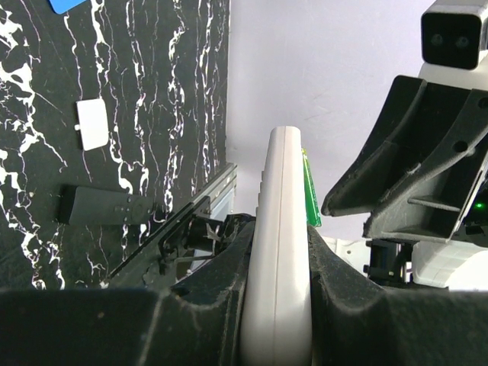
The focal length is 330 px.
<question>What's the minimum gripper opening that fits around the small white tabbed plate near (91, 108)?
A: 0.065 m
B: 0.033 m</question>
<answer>B</answer>
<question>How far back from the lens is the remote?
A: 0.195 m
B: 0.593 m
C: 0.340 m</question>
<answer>C</answer>
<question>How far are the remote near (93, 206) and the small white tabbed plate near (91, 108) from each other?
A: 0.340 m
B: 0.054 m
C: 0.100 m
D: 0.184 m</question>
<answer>C</answer>
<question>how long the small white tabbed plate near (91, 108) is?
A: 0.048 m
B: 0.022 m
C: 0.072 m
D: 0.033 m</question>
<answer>A</answer>
